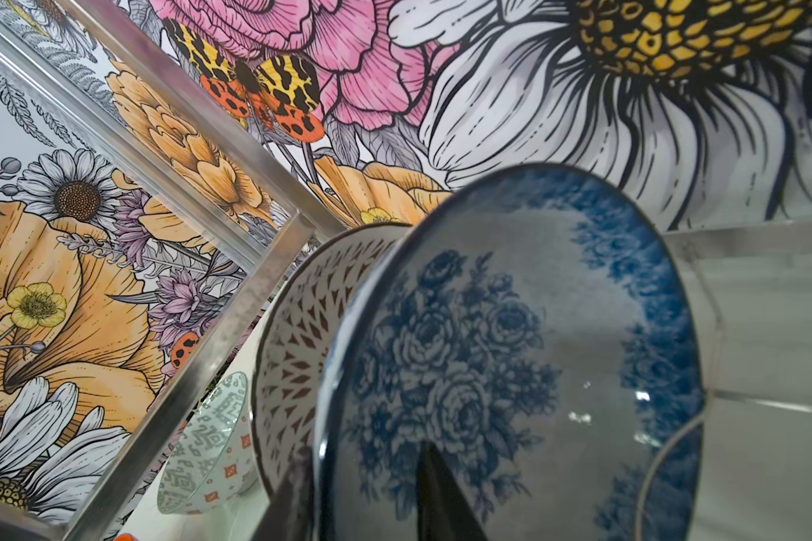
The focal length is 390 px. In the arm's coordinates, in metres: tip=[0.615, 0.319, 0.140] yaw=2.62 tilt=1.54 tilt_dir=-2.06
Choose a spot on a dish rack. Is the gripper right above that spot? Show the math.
Dish rack: at (1, 526)
Spot straight below the gripper: (360, 466)
Offset right in the picture ≈ -0.121 m
Offset up in the picture ≈ 0.014 m (as if seen from straight overhead; perspective puts the point's pixel below the landing spot)
Picture right, in the arm's axes = (cos(yaw), sin(yaw)) = (cos(2.62), sin(2.62)) = (-0.867, 0.498)
Picture up, in the arm's axes = (-sin(yaw), cos(yaw)) = (-0.498, -0.867)
Move = offset right * picture right + offset up * picture up = -0.121 * (-0.867, 0.498) + 0.014 * (-0.498, -0.867) = (0.098, -0.072) m
Goal = tip + move = (0.615, 0.319) + (0.098, -0.072) = (0.713, 0.247) m
Length of the move = sqrt(0.098^2 + (-0.072)^2) = 0.122 m
Lined up (within 0.02 m)? 0.122 >= 0.02, so no
